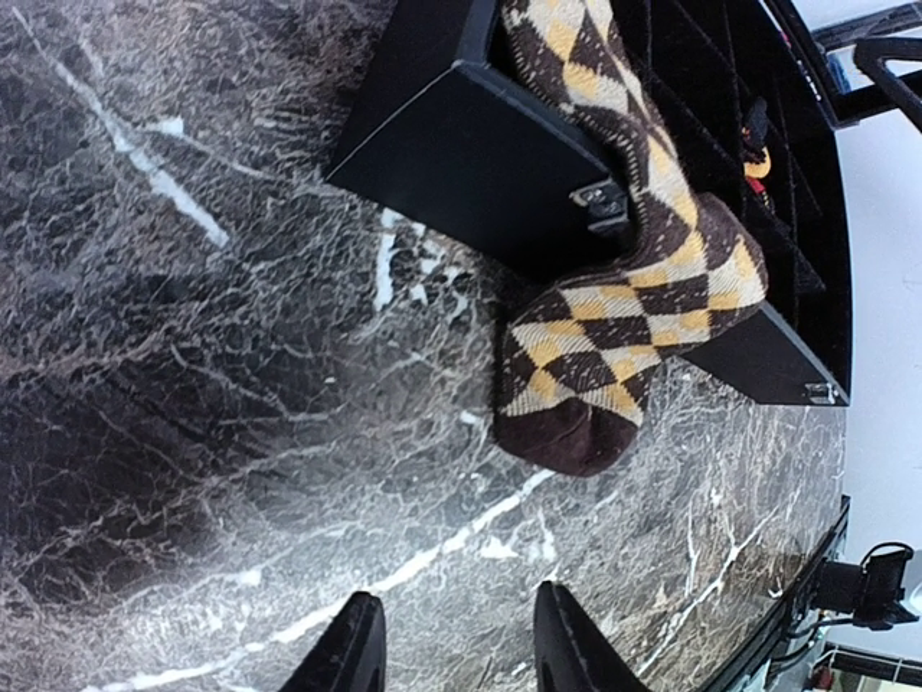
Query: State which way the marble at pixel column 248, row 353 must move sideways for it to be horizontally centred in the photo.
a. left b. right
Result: b
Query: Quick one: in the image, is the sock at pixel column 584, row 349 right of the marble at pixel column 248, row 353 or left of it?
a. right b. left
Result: a
